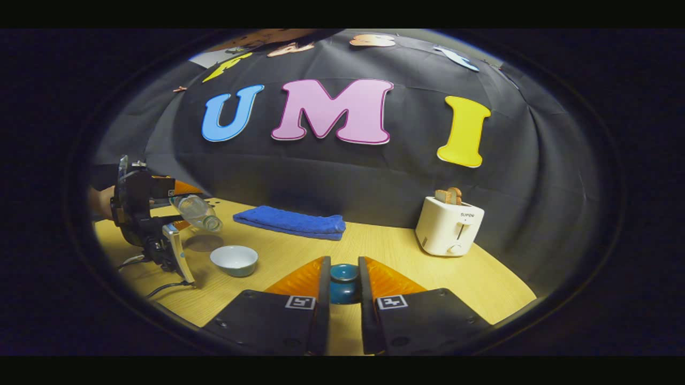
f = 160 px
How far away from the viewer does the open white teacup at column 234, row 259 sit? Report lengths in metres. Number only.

0.226

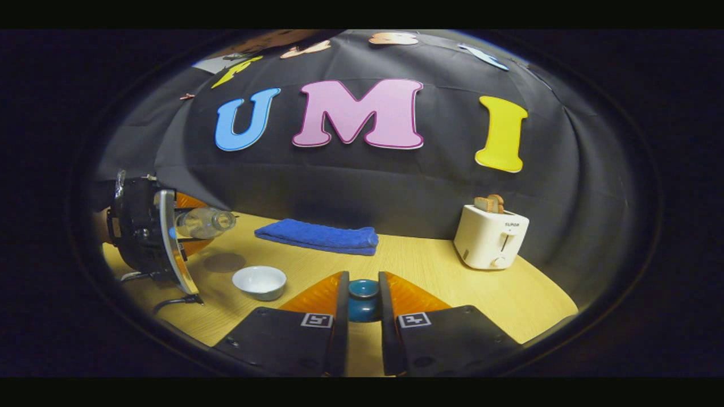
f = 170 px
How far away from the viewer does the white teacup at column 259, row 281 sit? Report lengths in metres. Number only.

0.213

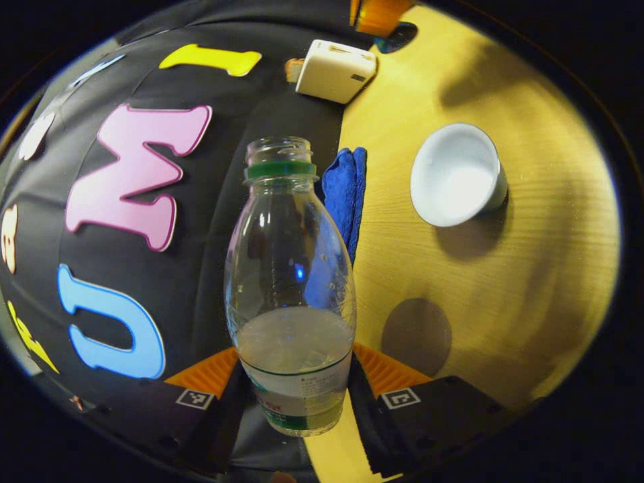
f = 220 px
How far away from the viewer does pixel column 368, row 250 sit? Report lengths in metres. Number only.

0.284

